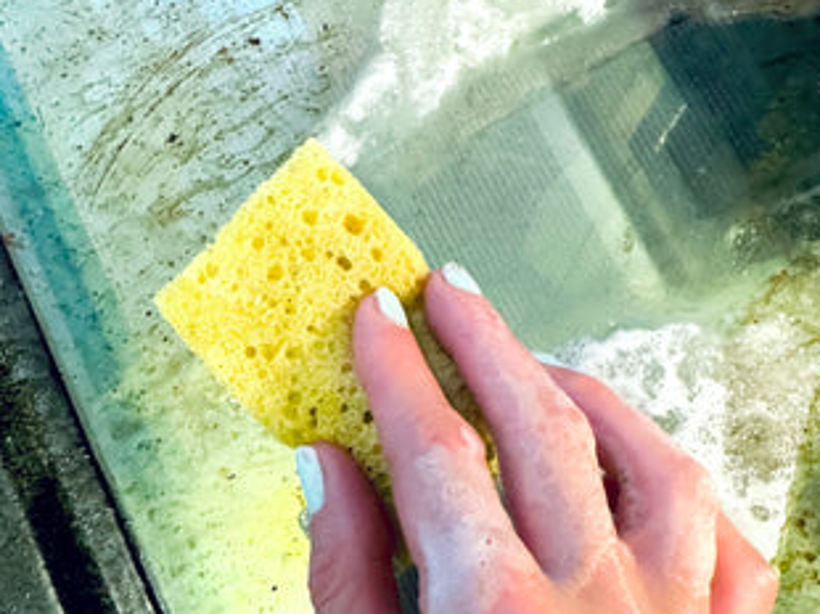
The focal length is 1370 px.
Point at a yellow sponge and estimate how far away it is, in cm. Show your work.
Location: (297, 303)
Edges: (289, 443), (305, 144)
Size in pixels = √((305 - 289)² + (443 - 144)²) = 299 px
Real size ≈ 7.8 cm
Depth = focal length × real size / size in pixels = 1370 × 7.8 / 299 = 35.7 cm
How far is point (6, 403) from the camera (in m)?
0.376
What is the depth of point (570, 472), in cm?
30.7
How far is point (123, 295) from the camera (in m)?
0.386
